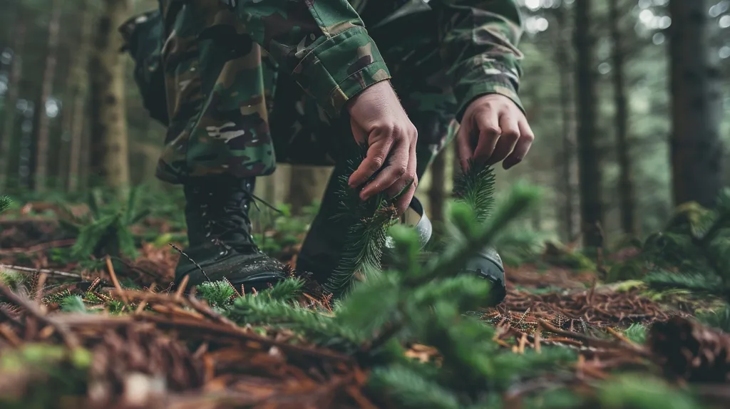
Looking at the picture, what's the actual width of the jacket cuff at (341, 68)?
approximately 12.0 cm
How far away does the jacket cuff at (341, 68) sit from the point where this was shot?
approximately 89.7 cm
